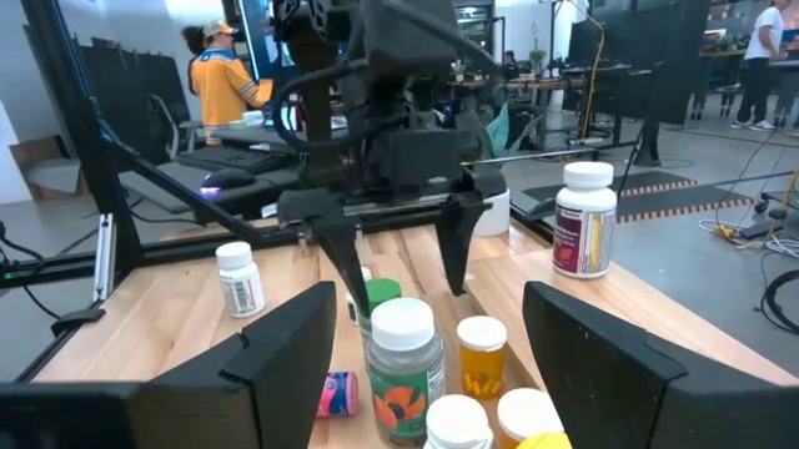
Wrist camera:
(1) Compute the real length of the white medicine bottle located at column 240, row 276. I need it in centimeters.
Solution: 9.9cm
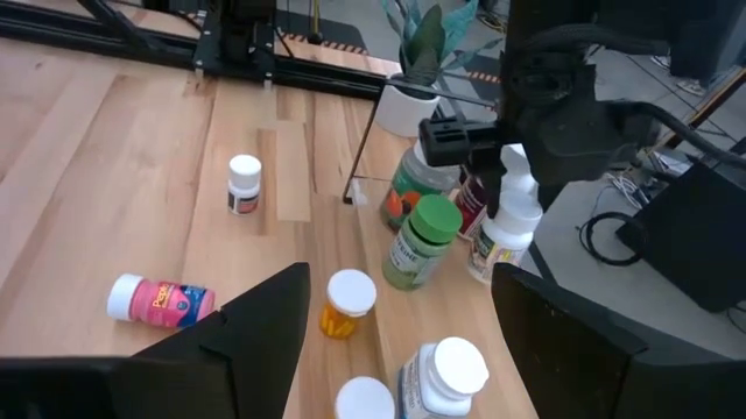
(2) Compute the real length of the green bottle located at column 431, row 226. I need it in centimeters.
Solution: 10.4cm
